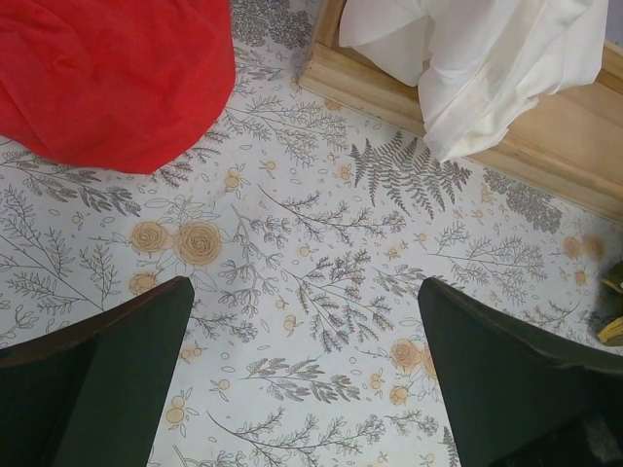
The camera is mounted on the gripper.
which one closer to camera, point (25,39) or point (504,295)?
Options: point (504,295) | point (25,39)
point (25,39)
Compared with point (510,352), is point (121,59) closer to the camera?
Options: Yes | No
No
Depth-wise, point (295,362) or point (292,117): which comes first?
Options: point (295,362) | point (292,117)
point (295,362)
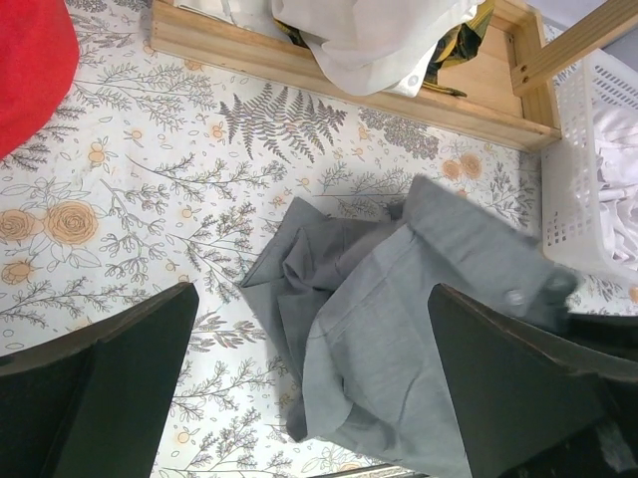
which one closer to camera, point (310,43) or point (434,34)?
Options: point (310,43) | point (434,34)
point (434,34)
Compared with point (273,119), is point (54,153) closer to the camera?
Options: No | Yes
Yes
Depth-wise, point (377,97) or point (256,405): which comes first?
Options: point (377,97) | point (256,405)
point (256,405)
